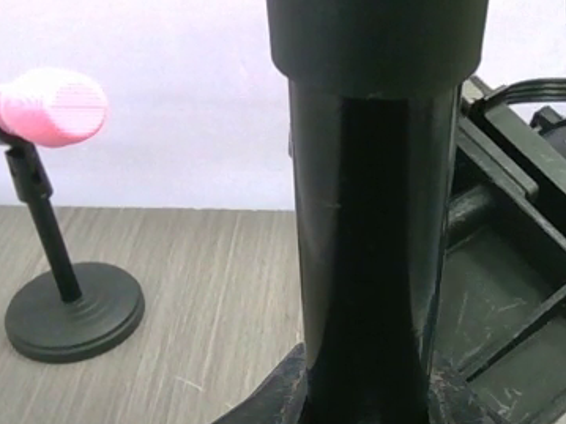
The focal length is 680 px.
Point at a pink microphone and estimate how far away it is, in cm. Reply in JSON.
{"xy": [49, 107], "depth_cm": 37.5}
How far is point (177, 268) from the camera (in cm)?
64.0
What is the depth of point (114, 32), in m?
0.628
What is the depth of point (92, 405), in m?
0.514
